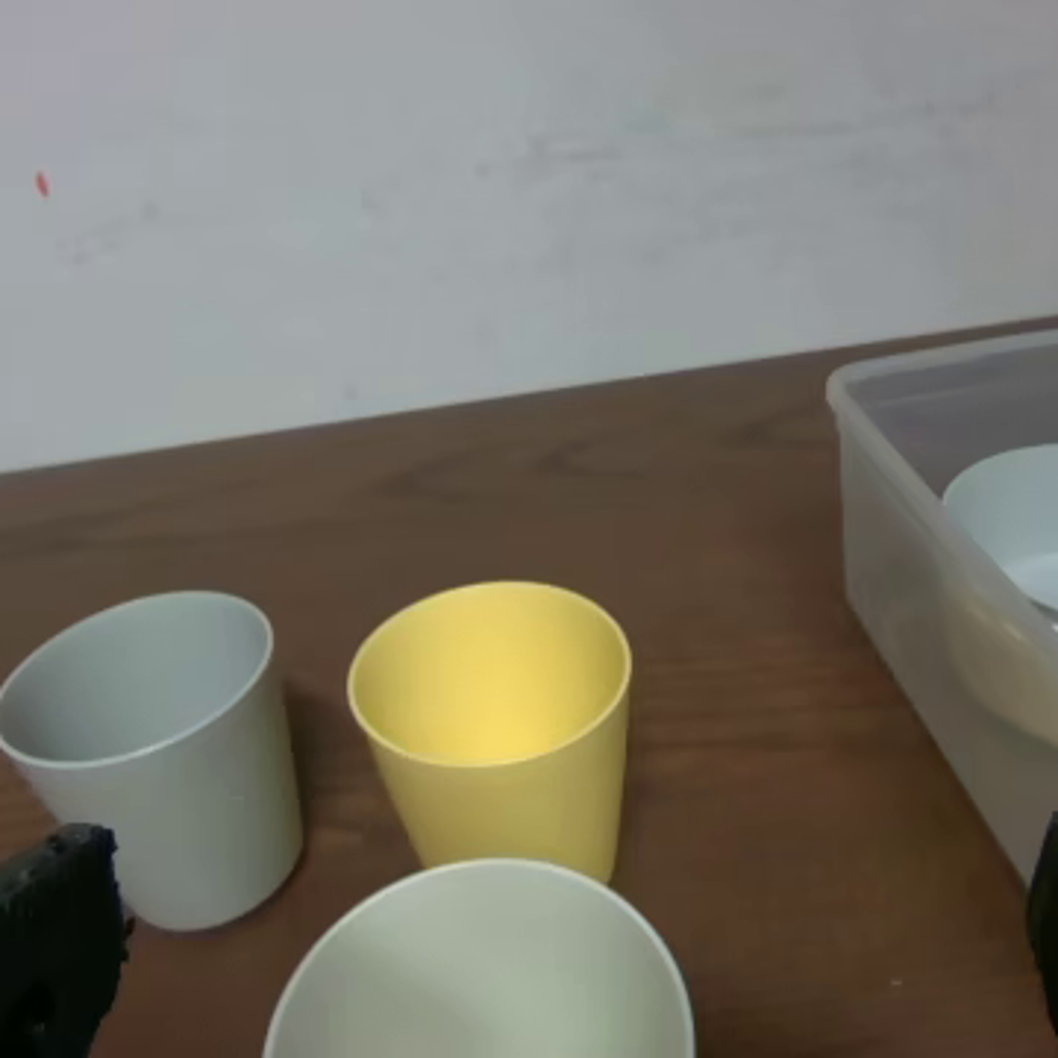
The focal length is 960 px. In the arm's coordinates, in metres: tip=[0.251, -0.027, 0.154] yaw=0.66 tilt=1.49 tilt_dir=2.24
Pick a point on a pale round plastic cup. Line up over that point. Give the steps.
Pale round plastic cup: pixel (186, 739)
Going straight down, the gripper lands: below the image
Gap right in the image: about -0.103 m
Gap up in the image: about 0.120 m
Image right, in the arm's axes = (cos(yaw), sin(yaw)) = (cos(0.66), sin(0.66)) = (0.790, 0.613)
Image up, in the arm's axes = (-sin(yaw), cos(yaw)) = (-0.613, 0.790)
Move = gap right * image right + gap up * image up = -0.103 * (0.790, 0.613) + 0.120 * (-0.613, 0.790) = (-0.155, 0.032) m
New position = tip + move = (0.251, -0.027) + (-0.155, 0.032) = (0.096, 0.005) m
Length of the move = sqrt((-0.155)^2 + 0.032^2) = 0.158 m
Lined up before the move (within 0.02 m)? 0.158 >= 0.02, so no
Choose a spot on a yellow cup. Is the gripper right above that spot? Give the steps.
Yellow cup: pixel (486, 680)
Going straight down, the gripper lands: below the image
Gap right in the image: about -0.031 m
Gap up in the image: about 0.170 m
Image right, in the arm's axes = (cos(yaw), sin(yaw)) = (cos(0.66), sin(0.66)) = (0.790, 0.613)
Image up, in the arm's axes = (-sin(yaw), cos(yaw)) = (-0.613, 0.790)
Move = gap right * image right + gap up * image up = -0.031 * (0.790, 0.613) + 0.170 * (-0.613, 0.790) = (-0.129, 0.115) m
New position = tip + move = (0.251, -0.027) + (-0.129, 0.115) = (0.122, 0.088) m
Length of the move = sqrt((-0.129)^2 + 0.115^2) = 0.173 m
Lined up (within 0.02 m)? 0.173 >= 0.02, so no
